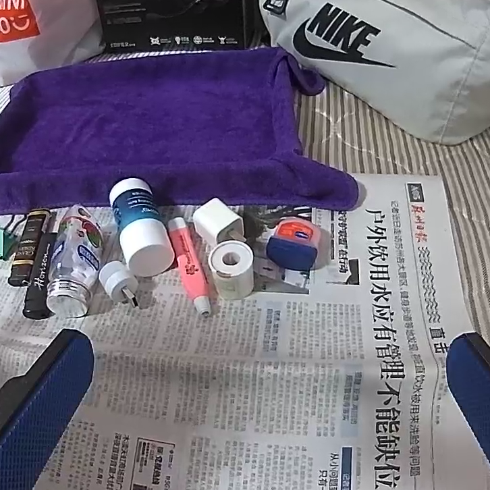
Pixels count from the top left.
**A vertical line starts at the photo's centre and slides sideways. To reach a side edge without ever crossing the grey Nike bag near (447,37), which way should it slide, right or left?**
left

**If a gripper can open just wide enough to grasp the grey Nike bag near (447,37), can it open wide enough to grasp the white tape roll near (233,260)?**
yes

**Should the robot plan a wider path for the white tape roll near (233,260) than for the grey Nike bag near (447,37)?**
no

